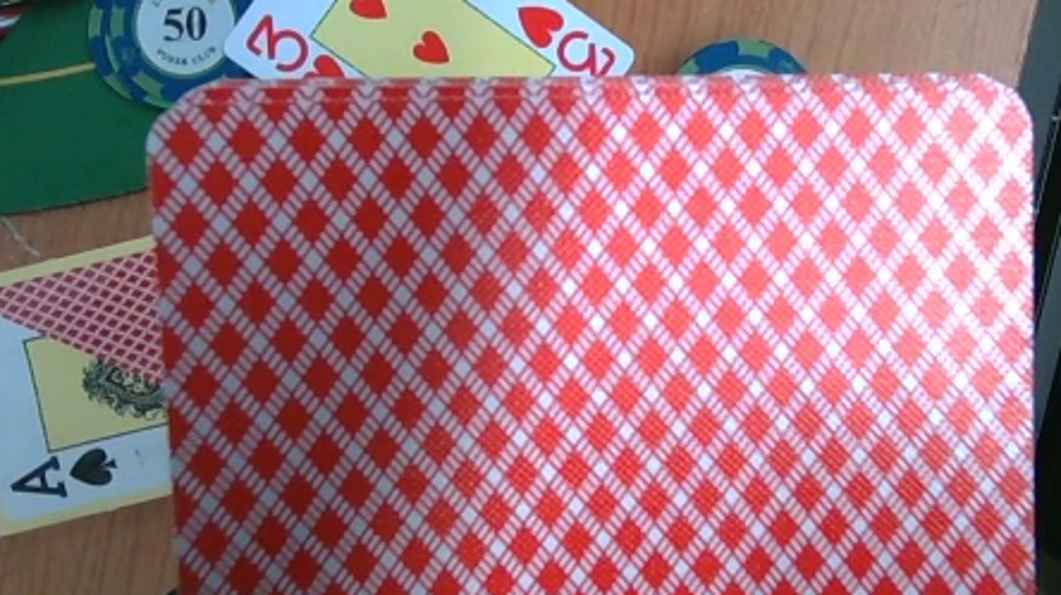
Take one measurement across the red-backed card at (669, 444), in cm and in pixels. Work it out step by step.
Real size ≈ 6.6 cm
Edges: (172, 449), (1033, 442)
Size in pixels = √((1033 - 172)² + (449 - 442)²) = 861 px
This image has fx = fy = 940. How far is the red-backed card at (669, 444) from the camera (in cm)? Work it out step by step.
Depth = focal length · real size / size in pixels = 940 · 6.6 / 861 = 7.2 cm
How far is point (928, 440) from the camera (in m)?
0.073
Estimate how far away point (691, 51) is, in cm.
24.9
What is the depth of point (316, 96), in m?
0.068
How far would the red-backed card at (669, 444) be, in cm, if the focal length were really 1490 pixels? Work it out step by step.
Depth = focal length · real size / size in pixels = 1490 · 6.6 / 861 = 11.4 cm
